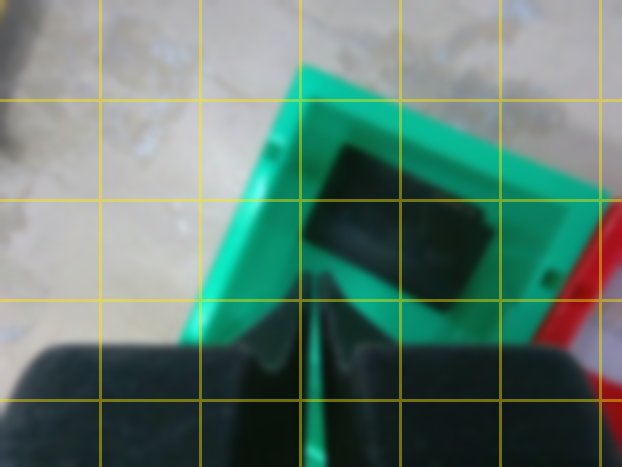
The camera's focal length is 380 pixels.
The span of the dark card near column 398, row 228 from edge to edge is six centimetres.
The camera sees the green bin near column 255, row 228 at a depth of fifteen centimetres.
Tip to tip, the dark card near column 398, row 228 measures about nine centimetres.
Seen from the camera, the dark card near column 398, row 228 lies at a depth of twenty-one centimetres.
